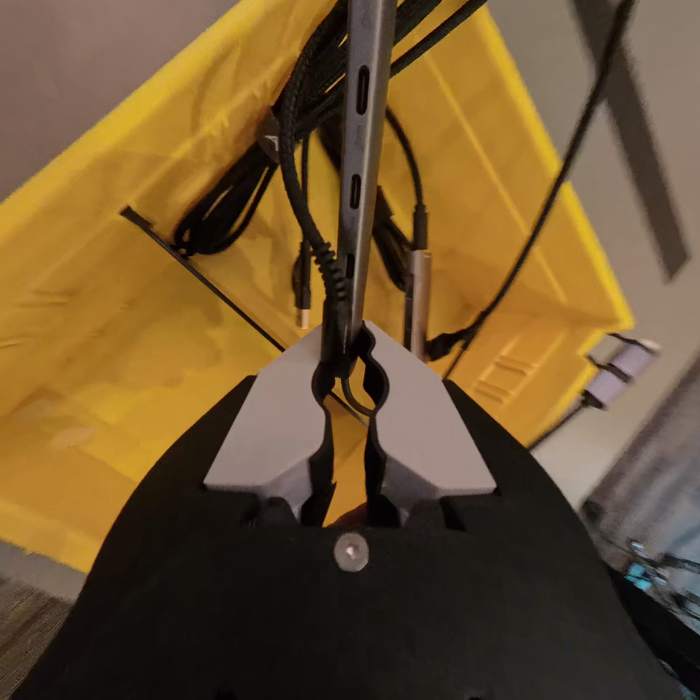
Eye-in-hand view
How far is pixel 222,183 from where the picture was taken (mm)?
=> 145
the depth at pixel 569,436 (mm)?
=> 323
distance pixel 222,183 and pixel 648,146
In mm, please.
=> 401
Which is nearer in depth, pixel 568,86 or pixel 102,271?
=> pixel 102,271
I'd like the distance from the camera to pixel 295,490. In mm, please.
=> 68
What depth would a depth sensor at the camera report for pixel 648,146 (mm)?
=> 288
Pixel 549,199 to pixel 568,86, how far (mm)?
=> 226
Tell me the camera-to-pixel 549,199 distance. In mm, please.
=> 123
